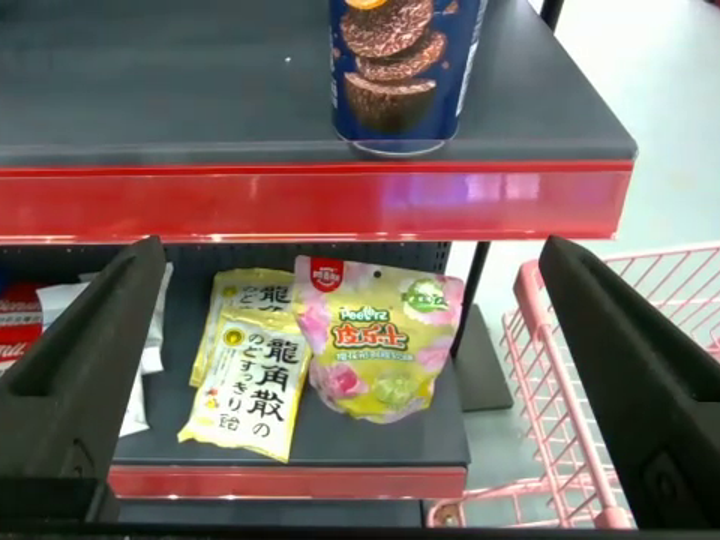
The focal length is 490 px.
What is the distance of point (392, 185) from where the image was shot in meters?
0.25

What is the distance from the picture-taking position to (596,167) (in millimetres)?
251

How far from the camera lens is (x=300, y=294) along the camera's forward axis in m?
0.51

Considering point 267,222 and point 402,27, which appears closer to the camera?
point 402,27

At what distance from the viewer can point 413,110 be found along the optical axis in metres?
0.22

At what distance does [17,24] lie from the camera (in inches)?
14.29

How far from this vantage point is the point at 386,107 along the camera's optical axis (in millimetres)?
223

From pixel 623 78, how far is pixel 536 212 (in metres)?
2.52

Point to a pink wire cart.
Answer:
(558,393)

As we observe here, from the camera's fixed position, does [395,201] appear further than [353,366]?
No

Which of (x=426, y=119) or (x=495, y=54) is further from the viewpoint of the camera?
(x=495, y=54)

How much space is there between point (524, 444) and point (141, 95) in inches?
42.16

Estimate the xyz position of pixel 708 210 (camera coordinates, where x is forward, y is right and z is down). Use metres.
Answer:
(1.797, 1.182, -0.202)

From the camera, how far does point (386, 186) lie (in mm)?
246

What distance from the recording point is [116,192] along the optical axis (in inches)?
9.30

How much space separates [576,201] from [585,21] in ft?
9.54

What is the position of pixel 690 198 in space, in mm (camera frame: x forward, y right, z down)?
(1835, 1148, -249)

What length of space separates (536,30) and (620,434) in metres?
0.33
